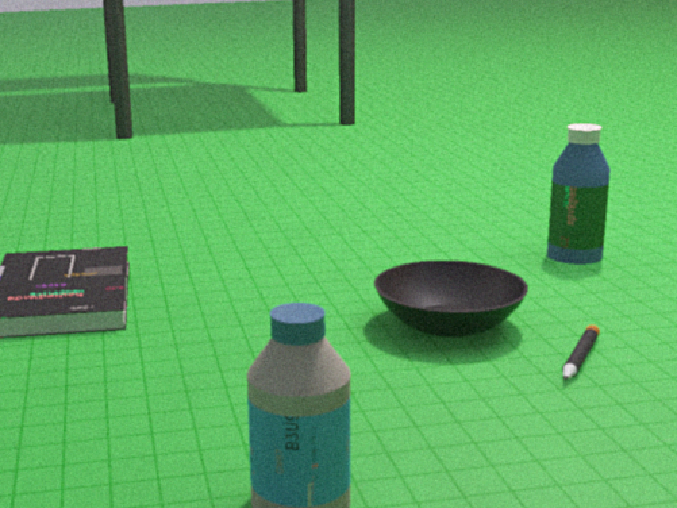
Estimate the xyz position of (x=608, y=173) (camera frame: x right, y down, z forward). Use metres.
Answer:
(0.255, -0.076, 0.946)

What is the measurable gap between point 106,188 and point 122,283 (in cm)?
43.4

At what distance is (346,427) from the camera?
0.532 metres

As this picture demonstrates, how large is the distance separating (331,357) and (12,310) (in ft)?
1.257

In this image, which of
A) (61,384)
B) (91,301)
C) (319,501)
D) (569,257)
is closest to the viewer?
(319,501)

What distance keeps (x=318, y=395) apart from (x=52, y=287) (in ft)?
1.380

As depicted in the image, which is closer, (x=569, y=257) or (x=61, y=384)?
(x=61, y=384)

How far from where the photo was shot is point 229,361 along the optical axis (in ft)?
2.442

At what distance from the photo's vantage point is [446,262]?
86.3cm

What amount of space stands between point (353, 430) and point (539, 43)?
2305mm

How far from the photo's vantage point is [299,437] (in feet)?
1.690

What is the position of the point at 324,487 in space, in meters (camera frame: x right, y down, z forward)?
(-0.007, 0.127, 0.529)

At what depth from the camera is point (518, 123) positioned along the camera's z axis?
5.424 ft

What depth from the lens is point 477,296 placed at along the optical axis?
846 millimetres

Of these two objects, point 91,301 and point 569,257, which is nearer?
point 91,301

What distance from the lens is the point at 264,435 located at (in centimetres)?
52.2

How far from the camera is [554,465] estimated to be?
23.79 inches
